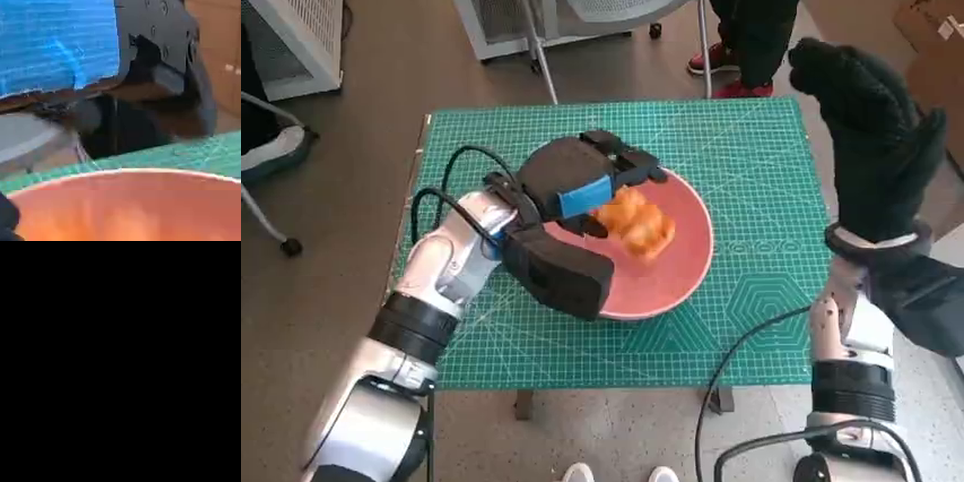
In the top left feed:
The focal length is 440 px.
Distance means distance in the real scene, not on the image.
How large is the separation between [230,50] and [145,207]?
2041 millimetres

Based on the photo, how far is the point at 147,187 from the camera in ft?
0.809

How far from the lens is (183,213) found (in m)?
0.245

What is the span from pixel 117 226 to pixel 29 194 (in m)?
0.056

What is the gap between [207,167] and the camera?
44.0cm

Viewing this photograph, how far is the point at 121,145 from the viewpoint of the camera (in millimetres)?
980

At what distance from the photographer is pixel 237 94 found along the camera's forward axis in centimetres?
214.5

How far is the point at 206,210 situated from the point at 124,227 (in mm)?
47

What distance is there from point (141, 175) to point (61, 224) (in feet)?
0.172

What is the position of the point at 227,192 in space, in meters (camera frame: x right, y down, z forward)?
(0.059, 0.040, 0.236)

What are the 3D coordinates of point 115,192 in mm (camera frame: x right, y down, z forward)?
(-3, 41, 244)

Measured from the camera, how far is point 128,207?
0.246 meters

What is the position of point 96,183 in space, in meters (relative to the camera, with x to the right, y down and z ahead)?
(-0.013, 0.035, 0.240)

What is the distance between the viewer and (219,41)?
7.331 ft

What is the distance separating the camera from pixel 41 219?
22.5 cm

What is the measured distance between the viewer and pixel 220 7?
220.1cm

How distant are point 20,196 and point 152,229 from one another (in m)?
0.078

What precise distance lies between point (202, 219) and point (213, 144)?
258 millimetres
